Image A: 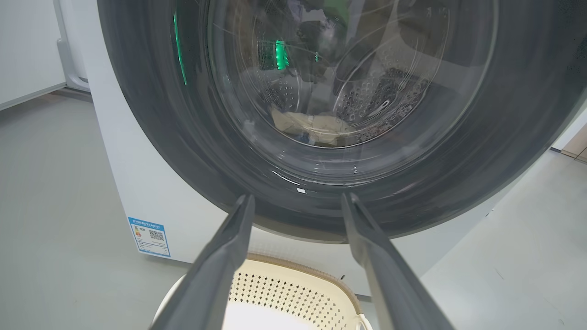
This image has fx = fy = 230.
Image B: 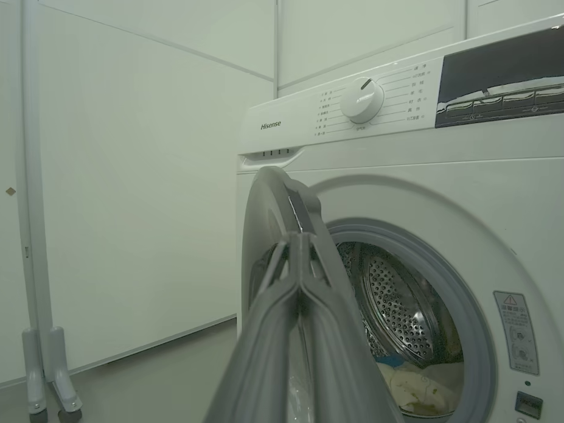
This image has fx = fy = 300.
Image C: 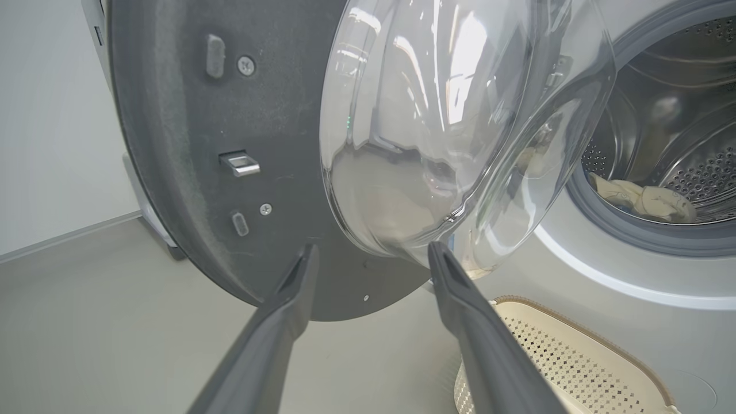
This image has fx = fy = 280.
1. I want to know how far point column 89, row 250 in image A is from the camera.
41.5 cm
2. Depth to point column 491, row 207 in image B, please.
26.5 cm
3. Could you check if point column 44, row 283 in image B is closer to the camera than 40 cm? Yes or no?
no
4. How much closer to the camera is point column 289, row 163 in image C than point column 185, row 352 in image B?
108.1 cm
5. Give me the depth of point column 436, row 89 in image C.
13.8 cm
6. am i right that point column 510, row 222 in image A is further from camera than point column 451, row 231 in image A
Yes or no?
yes
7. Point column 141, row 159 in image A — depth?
27.7 cm
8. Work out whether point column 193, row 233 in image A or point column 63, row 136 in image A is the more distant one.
point column 63, row 136 in image A
